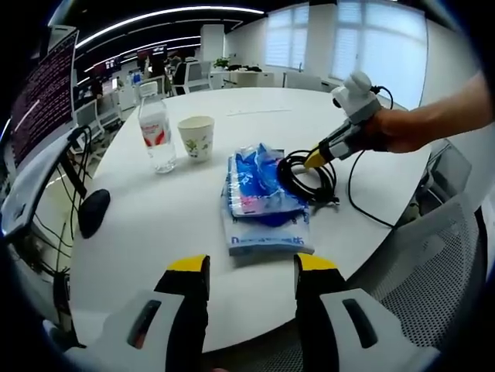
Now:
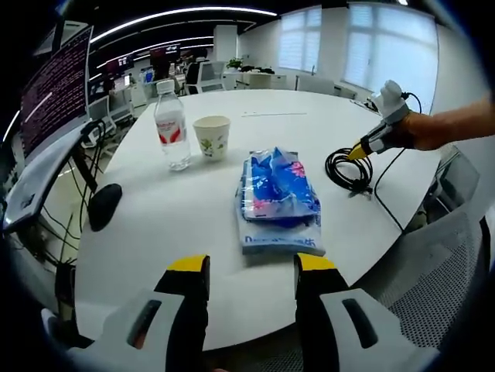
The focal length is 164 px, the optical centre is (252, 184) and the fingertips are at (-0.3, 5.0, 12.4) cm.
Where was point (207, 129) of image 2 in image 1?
[191, 130]
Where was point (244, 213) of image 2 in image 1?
[232, 210]
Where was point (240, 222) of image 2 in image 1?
[226, 223]
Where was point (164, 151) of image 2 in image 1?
[149, 154]
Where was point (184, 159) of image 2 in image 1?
[170, 161]
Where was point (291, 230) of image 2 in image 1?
[278, 229]
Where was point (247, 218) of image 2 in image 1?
[236, 215]
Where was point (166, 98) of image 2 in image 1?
[149, 100]
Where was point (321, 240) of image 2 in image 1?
[309, 238]
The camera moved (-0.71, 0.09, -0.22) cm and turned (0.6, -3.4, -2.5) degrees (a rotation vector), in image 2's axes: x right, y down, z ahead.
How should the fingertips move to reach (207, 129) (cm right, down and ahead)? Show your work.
Same point in image 1: (191, 130)
Lens distortion: small
Corrected for the turn = (191, 130) rotated by (-0.6, 3.4, 2.5) degrees = (204, 131)
Parallax in x = 204 - 207 = -3 px, too small to triangulate
Depth by eye ≈ 27.6 cm
Right of the camera ≈ -8.0 cm
Down from the camera ≈ -9.9 cm
From the fingertips = (right, down, depth) - fingertips = (-8.0, -9.9, 27.6) - (-0.3, 5.0, 12.4) = (-7.7, -14.9, 15.2) cm
Would the fingertips close on that exact spot? no
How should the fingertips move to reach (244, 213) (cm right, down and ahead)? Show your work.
Same point in image 1: (232, 210)
Lens distortion: small
Corrected for the turn = (232, 210) rotated by (-0.6, 3.4, 2.5) degrees = (241, 211)
Parallax in x = 241 - 244 = -3 px, too small to triangulate
Depth by eye ≈ 21.2 cm
Right of the camera = (x - centre x) × depth / focal length = (244 - 252) × 21.2 / 164 = -1.0 cm
Down from the camera = (y - centre y) × depth / focal length = (213 - 184) × 21.2 / 164 = 3.7 cm
From the fingertips = (right, down, depth) - fingertips = (-1.0, 3.7, 21.2) - (-0.3, 5.0, 12.4) = (-0.7, -1.3, 8.8) cm
Would the fingertips close on that exact spot? no
